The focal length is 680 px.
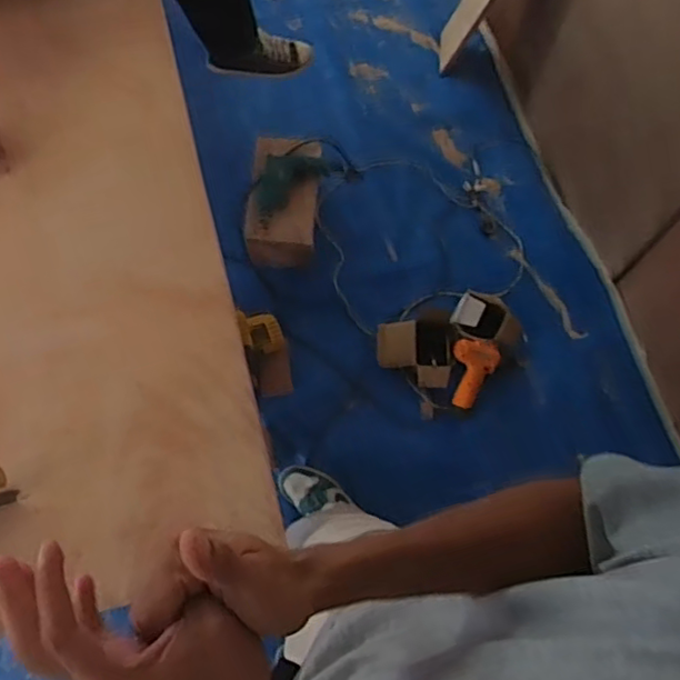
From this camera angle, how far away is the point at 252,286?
1.957 m

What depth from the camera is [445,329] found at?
1.820 metres

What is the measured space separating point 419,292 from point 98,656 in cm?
165.3

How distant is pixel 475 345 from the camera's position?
1.795 meters

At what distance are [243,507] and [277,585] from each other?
0.608m

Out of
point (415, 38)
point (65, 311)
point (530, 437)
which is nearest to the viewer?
point (65, 311)

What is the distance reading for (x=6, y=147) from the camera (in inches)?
44.81

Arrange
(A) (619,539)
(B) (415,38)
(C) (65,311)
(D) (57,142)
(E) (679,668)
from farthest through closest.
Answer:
1. (B) (415,38)
2. (D) (57,142)
3. (C) (65,311)
4. (A) (619,539)
5. (E) (679,668)

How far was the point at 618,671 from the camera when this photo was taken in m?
0.308

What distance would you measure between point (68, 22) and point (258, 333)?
2.708 feet

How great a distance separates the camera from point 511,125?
2251mm

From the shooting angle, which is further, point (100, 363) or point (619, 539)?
point (100, 363)

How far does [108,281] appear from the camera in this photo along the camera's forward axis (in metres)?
1.055

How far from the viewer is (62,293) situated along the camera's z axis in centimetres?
104.3

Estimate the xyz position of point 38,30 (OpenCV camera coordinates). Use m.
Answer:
(-0.548, -0.562, 1.230)

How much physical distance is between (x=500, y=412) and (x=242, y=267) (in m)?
0.822

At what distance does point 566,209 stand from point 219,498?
1.560m

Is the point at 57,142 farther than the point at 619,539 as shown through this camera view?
Yes

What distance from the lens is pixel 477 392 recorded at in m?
1.770

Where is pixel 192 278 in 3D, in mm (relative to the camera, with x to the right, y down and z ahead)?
(-228, -96, 1051)

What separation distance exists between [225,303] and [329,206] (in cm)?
97.0

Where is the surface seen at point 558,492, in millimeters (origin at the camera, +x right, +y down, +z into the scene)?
(152, 107, 473)
